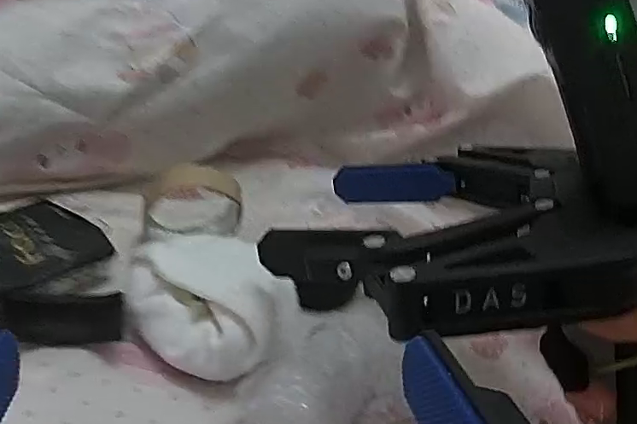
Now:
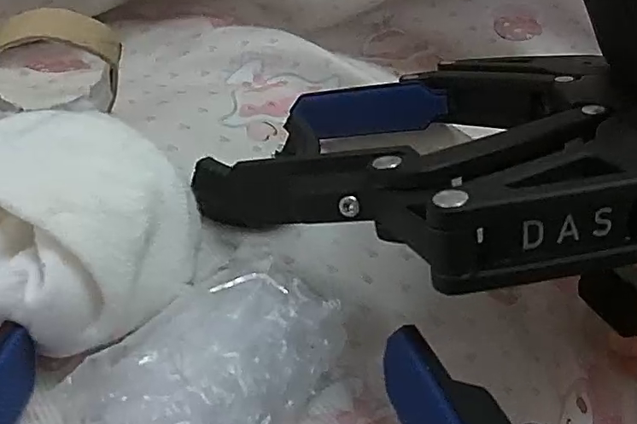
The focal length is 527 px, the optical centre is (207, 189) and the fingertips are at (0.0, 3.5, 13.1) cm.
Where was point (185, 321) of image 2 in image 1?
[299, 352]
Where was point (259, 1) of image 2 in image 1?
[319, 143]
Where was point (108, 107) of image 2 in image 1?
[231, 230]
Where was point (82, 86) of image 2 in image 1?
[205, 213]
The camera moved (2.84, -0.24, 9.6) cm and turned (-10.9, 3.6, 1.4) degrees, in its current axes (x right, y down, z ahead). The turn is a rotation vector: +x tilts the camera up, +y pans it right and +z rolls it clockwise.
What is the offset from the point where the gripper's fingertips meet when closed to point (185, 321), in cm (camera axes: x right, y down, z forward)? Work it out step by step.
Match in image 1: (299, 352)
Lens distortion: too large to triangulate
Estimated depth ≈ 10.2 cm
Right of the camera = (x - centre x) * depth / focal length = (185 - 207) * 10.2 / 527 = -0.4 cm
Down from the camera = (y - centre y) * depth / focal length = (321 - 189) * 10.2 / 527 = 2.6 cm
From the fingertips = (right, down, depth) - fingertips = (-0.4, 2.6, 10.2) - (0.0, 3.5, 13.1) = (-0.4, -0.9, -2.9) cm
Between the fingers? maybe
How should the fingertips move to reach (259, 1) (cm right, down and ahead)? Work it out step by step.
Match in image 1: (319, 143)
Lens distortion: too large to triangulate
Estimated depth ≈ 26.9 cm
Right of the camera ≈ 2.7 cm
Down from the camera ≈ -10.1 cm
From the fingertips = (right, down, depth) - fingertips = (2.7, -10.1, 26.9) - (0.0, 3.5, 13.1) = (2.7, -13.6, 13.8) cm
Between the fingers? no
